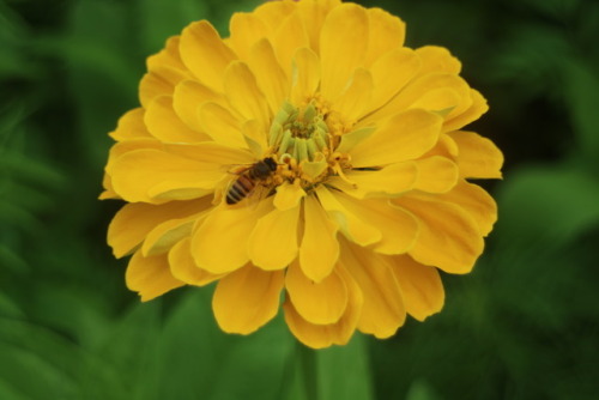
**Question:** How much distance separates the camera from the curled petal near (x=145, y=222)? Give it in meters.
**Answer:** 0.213 meters

**Question:** How much distance separates the camera from the bee near (x=250, y=180)? Give it in meters.
**Answer:** 0.211 meters

**Question:** How much distance separates the camera from the flower center near (x=307, y=143)? Give it in meters.
**Answer:** 0.225 meters

**Question:** How much distance separates the camera from the yellow petal near (x=161, y=175)? Give it in meters.
**Answer:** 0.216 meters

**Question:** How much distance separates the camera from the surface at (x=156, y=167)? Give it in meters.
**Answer:** 0.216 meters

**Question:** How much distance separates the camera from the surface at (x=243, y=37)? Give it in meters.
**Answer:** 0.231 meters

